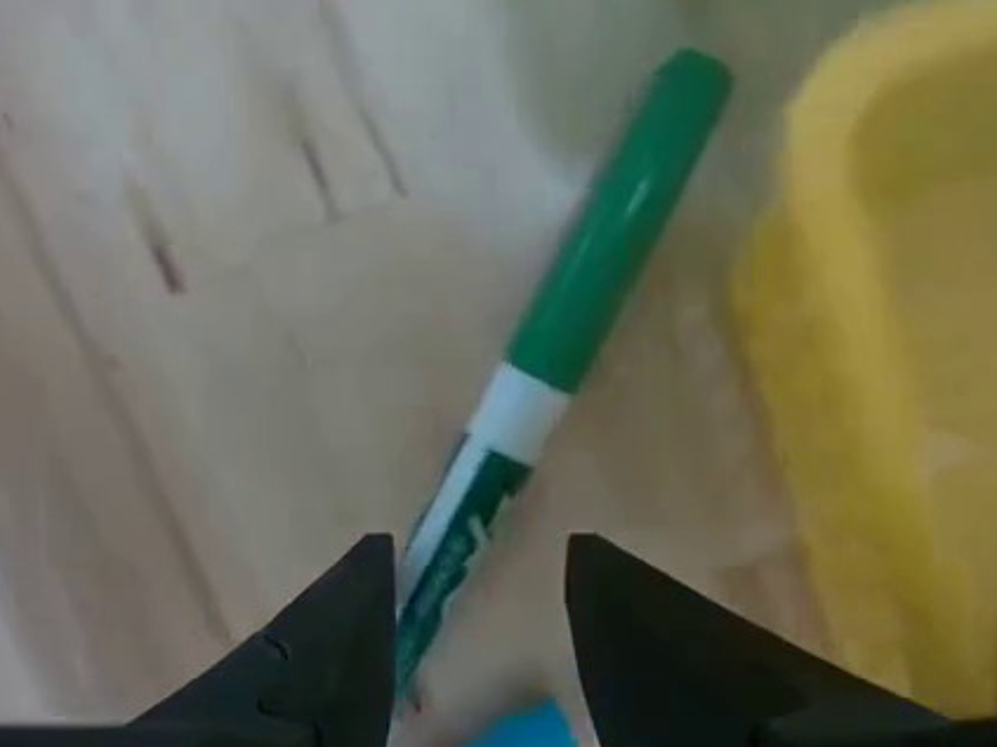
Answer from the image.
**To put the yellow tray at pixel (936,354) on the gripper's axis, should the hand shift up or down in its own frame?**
It's up in the gripper's frame.

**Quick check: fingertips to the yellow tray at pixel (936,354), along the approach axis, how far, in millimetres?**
Something like 10 millimetres.

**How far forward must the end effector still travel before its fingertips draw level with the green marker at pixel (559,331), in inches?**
Close to 0.4 inches.

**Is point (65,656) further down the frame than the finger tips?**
Yes.

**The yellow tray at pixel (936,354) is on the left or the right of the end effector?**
The yellow tray at pixel (936,354)? right.

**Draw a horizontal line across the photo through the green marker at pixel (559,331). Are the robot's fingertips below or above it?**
In the photo, the robot's fingertips are below the green marker at pixel (559,331).

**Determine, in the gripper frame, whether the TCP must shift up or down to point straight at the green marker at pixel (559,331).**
The gripper should go up.

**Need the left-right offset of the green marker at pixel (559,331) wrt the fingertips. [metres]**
0.011 metres to the right.

